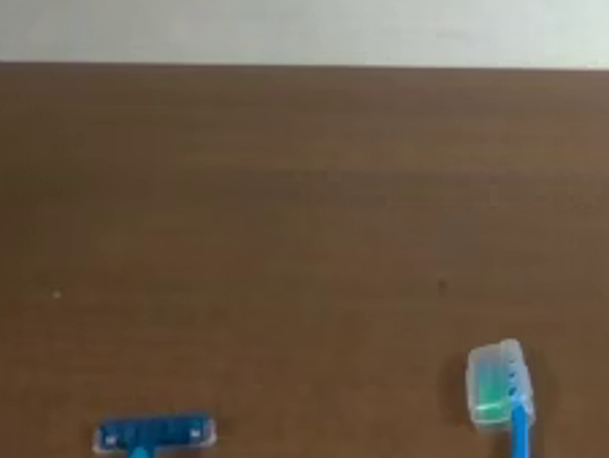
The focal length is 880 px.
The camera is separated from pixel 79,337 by 0.402 metres.
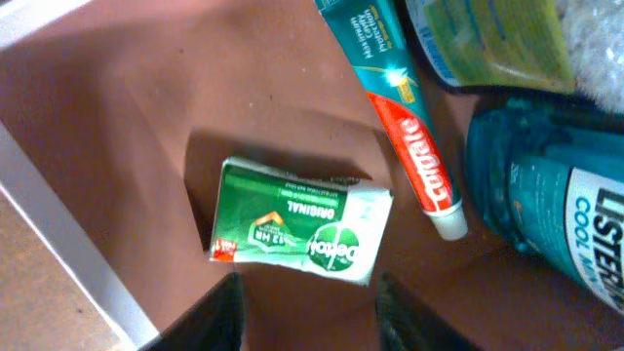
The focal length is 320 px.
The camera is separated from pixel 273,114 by 0.171 metres.
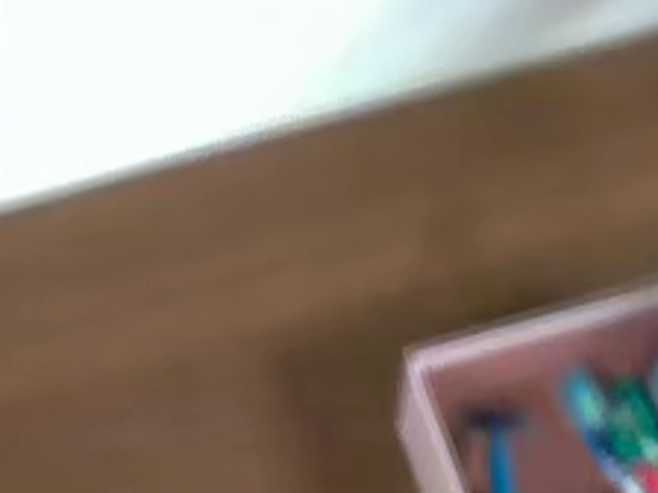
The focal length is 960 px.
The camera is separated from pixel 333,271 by 0.633 metres.
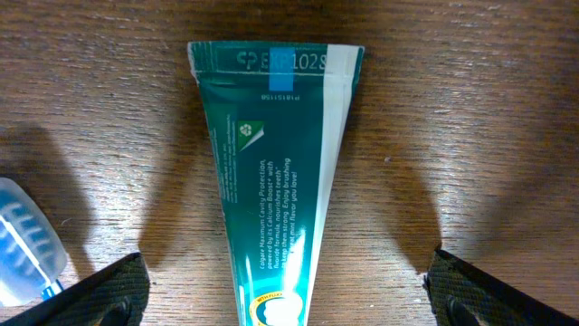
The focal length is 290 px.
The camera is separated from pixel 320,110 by 0.063 metres.
